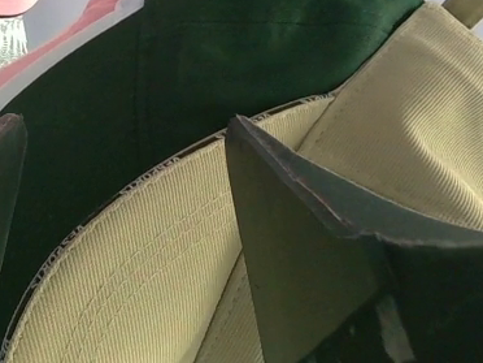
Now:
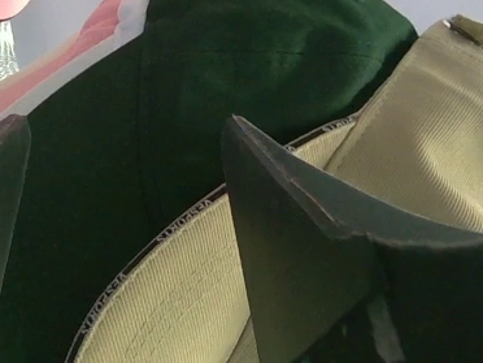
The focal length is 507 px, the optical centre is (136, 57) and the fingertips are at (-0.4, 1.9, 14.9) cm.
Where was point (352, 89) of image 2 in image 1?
[355, 59]
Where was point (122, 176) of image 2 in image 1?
[119, 148]
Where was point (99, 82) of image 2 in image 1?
[97, 57]
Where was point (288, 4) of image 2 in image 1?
out of view
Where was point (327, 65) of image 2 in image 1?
[328, 35]
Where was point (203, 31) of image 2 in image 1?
[202, 3]
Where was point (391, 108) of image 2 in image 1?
[377, 80]
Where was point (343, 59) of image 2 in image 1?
[346, 28]
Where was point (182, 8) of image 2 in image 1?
out of view
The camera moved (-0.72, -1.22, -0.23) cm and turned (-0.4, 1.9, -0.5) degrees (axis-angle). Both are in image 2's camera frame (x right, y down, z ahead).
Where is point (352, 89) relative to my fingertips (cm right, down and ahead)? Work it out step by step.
Match in image 1: (355, 59)
Lens distortion: small
With the camera's turn undone = (355, 59) rotated by (0.4, -1.9, 0.5) degrees = (335, 57)
Parallax in y = 57 − 89 = -32 px
Pixels from centre = 57 − 57 = 0 px
Depth = (focal length × move down − pixels from centre × move ahead) ÷ parallax = (507 × (-1.22) − 0 × (-0.23)) ÷ (-32) = (-618.54 − 0) ÷ (-32) = -618.54 ÷ (-32) = 19.3 cm
Right of the camera = (x − centre x) × depth ÷ focal length = (352 − 136) × 19.3 ÷ 507 = 8.2 cm
Down from the camera = (y − centre y) × depth ÷ focal length = (89 − 57) × 19.3 ÷ 507 = 1.2 cm
From the fingertips = (right, down, depth) − fingertips = (8.2, 1.2, 19.3) − (-0.4, 1.9, 14.9) = (8.6, -0.7, 4.4) cm
If I closed now, would that point be between the fingertips? no
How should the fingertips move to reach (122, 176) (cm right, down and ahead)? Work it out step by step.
Match in image 1: (119, 148)
Lens distortion: small
With the camera's turn undone = (119, 148) rotated by (0.4, -1.9, 0.5) degrees = (101, 144)
Parallax in y = 144 − 176 = -32 px
Pixels from centre = 144 − 57 = 87 px
Depth = (focal length × move down − pixels from centre × move ahead) ÷ parallax = (507 × (-1.22) − 87 × (-0.23)) ÷ (-32) = (-618.54 − (-20.01)) ÷ (-32) = -598.53 ÷ (-32) = 18.7 cm
Right of the camera = (x − centre x) × depth ÷ focal length = (122 − 136) × 18.7 ÷ 507 = -0.5 cm
Down from the camera = (y − centre y) × depth ÷ focal length = (176 − 57) × 18.7 ÷ 507 = 4.4 cm
From the fingertips = (right, down, depth) − fingertips = (-0.5, 4.4, 18.7) − (-0.4, 1.9, 14.9) = (-0.1, 2.5, 3.8) cm
If I closed now, would that point be between the fingertips? no
